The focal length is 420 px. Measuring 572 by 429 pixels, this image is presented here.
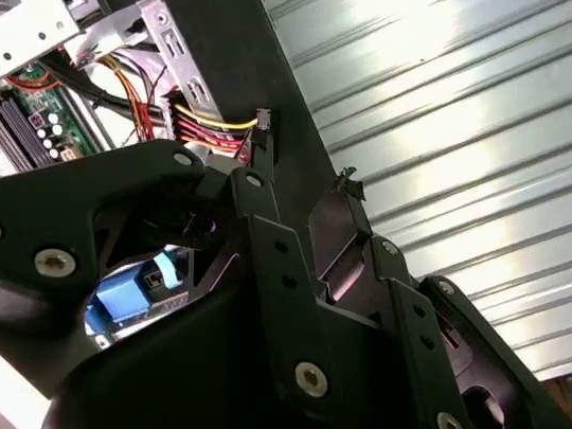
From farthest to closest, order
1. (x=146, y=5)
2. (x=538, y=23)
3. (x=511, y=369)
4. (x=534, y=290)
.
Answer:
(x=534, y=290), (x=538, y=23), (x=146, y=5), (x=511, y=369)

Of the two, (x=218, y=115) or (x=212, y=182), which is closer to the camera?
(x=212, y=182)

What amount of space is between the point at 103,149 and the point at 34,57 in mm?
179

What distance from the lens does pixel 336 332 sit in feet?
0.28

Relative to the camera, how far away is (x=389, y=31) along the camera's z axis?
324mm

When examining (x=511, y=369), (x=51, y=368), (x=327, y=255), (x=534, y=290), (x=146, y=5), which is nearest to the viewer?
(x=51, y=368)

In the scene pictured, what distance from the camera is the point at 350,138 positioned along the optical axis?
1.178 ft

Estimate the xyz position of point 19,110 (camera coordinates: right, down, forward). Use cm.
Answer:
(-21.7, -8.5, 33.0)

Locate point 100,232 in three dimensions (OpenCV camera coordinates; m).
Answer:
(-0.039, 0.004, 0.087)

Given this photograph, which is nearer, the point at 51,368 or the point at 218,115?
the point at 51,368

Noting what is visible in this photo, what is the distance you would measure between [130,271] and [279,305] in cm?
19.2

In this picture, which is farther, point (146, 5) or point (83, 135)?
point (83, 135)

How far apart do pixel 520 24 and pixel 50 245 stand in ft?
1.20

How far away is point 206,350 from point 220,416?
0.037ft

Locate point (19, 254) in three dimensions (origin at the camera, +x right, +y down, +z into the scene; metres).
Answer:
(-0.041, 0.006, 0.063)

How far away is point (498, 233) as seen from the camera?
0.39m

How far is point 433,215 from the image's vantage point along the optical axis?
0.39 metres

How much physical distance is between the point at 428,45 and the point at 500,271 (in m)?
0.23

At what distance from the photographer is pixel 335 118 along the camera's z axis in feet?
1.16

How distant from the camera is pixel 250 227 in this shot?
0.09m

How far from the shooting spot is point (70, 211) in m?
0.07

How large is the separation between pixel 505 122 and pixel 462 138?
3.6cm

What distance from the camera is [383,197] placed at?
381mm
